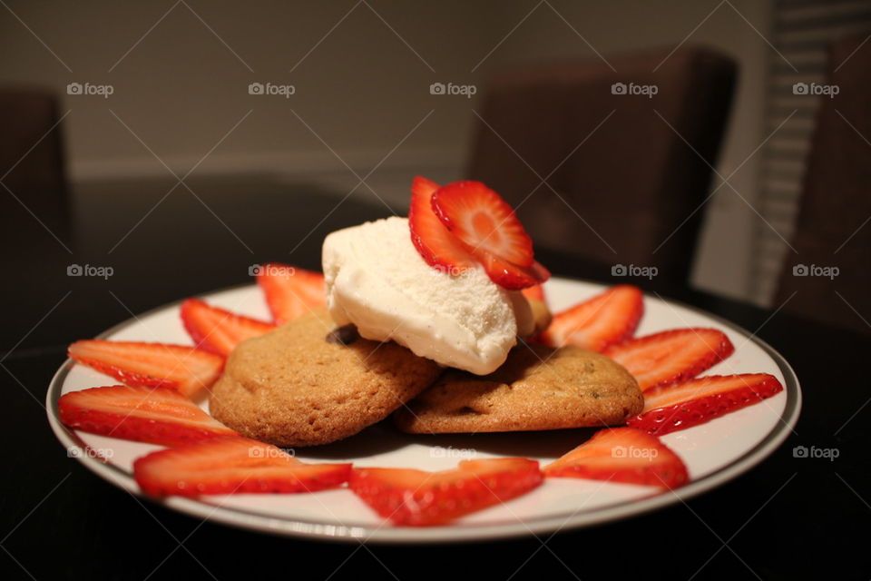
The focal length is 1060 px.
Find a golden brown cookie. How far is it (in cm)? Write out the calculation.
Pixel: (527, 395)
Edge pixels: (393, 415), (636, 382)
Apparent size = sqrt((636 - 393)^2 + (415 - 382)^2) = 245 px
True size: about 8.0 cm
Depth = focal length * true size / apparent size = 1060 * 8.0 / 245 = 34.6 cm
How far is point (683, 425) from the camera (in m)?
0.332
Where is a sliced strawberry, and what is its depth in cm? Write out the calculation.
Pixel: (233, 469)
Edge pixels: (133, 469), (349, 471)
Apparent size = sqrt((349 - 133)^2 + (471 - 469)^2) = 216 px
True size: about 6.0 cm
Depth = focal length * true size / apparent size = 1060 * 6.0 / 216 = 29.4 cm
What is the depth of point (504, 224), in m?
0.370
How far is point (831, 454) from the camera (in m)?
0.342
